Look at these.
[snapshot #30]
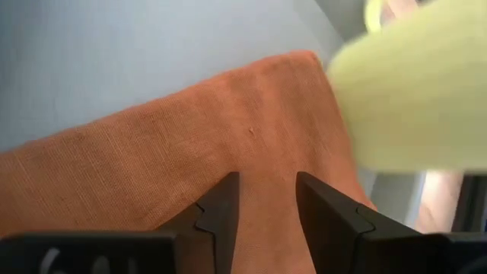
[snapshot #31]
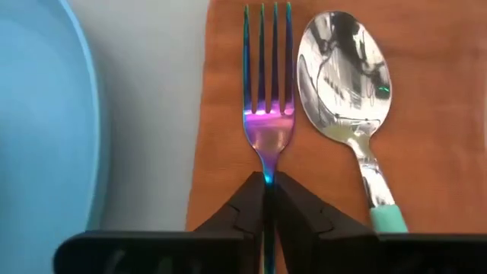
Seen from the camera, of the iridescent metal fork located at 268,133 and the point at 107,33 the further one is the point at 107,33.
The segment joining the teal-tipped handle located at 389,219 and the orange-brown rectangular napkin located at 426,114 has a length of 4.9 centimeters.
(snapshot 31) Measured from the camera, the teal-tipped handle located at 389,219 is 9.8 centimeters away.
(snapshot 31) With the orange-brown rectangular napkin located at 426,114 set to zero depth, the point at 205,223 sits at -4.4 centimeters.
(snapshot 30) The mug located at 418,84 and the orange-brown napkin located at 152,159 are 10.9 centimeters apart.
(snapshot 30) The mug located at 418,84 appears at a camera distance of 9.8 centimeters.
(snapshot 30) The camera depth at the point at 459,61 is 8.7 centimeters.
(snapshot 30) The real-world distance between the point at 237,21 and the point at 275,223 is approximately 10.3 centimeters.
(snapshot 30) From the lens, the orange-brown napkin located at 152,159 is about 9.2 centimeters away.
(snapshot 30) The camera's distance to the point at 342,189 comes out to 13.0 centimeters.
